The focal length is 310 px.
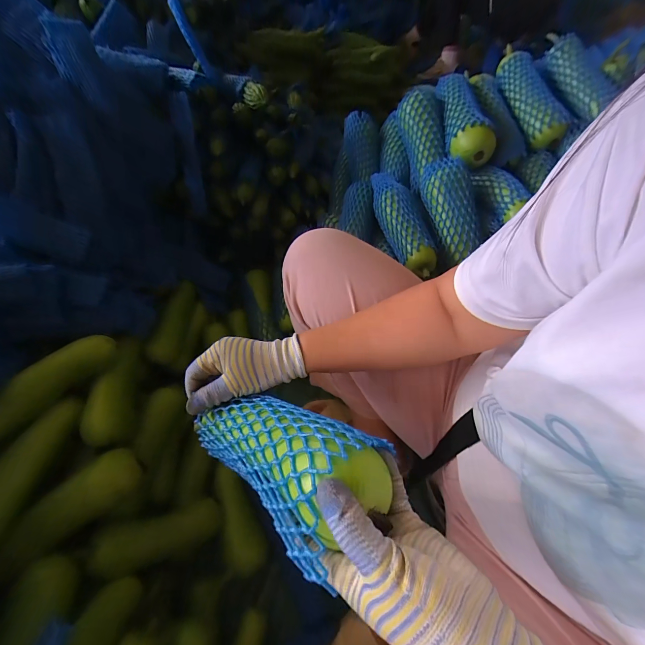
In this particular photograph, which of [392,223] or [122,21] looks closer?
[392,223]

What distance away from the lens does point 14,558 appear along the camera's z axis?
368mm

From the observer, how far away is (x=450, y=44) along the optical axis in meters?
1.455

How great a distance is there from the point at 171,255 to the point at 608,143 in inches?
26.59

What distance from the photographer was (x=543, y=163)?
1.914ft

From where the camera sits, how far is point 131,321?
0.527 meters

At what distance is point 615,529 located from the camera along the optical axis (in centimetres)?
15.9

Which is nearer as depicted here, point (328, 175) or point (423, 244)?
point (423, 244)

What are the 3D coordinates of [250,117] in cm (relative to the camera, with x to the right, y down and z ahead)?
(-15.9, -45.4, 68.0)

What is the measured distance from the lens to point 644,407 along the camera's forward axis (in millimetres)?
163

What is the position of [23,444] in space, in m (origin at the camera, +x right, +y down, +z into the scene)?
(-0.415, 0.170, 0.425)

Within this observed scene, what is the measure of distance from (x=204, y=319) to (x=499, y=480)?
594mm

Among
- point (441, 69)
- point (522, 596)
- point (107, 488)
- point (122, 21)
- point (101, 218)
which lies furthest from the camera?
point (441, 69)

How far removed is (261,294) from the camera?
745 millimetres

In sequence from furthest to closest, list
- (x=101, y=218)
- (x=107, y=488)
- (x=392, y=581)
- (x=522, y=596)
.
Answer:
1. (x=101, y=218)
2. (x=107, y=488)
3. (x=522, y=596)
4. (x=392, y=581)

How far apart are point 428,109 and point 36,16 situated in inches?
26.03

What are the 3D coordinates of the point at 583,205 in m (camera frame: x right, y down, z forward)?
(0.158, -0.071, 0.186)

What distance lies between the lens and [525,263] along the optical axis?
22.3 cm

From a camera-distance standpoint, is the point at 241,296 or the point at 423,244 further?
the point at 241,296

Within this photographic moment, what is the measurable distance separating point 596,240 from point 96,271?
2.112 feet

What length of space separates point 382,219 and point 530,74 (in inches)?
16.94

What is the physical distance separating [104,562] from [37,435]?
19.9 cm

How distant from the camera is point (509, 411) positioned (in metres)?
0.244
